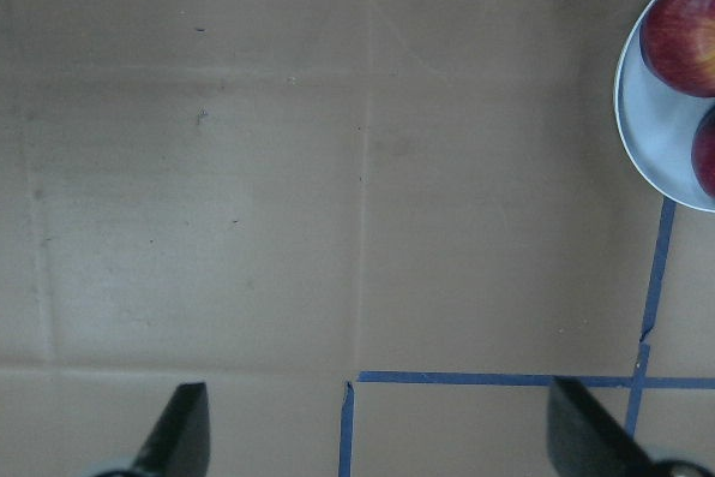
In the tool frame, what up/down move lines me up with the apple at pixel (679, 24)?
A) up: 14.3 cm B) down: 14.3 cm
A
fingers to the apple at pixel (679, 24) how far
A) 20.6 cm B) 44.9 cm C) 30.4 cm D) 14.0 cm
C
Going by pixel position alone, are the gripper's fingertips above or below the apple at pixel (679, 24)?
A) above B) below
B
